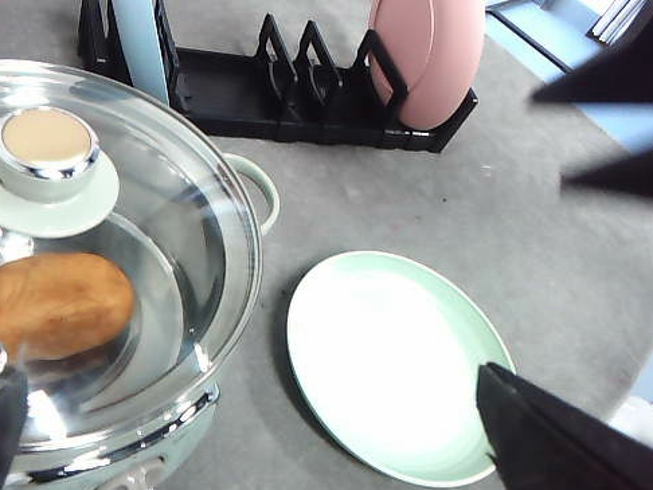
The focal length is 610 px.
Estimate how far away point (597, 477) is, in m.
0.079
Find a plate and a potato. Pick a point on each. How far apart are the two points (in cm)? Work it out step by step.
Plate: at (387, 343), depth ≈ 52.3 cm
Potato: at (53, 306), depth ≈ 33.4 cm
Offset in the image plane ≈ 22.8 cm
Depth offset = 52.3 - 33.4 = 18.9 cm
Distance = sqrt(offset in the image plane^2 + depth offset^2) = sqrt(22.8^2 + 18.9^2) = 29.6 cm
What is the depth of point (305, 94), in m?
0.671
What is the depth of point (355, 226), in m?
0.603
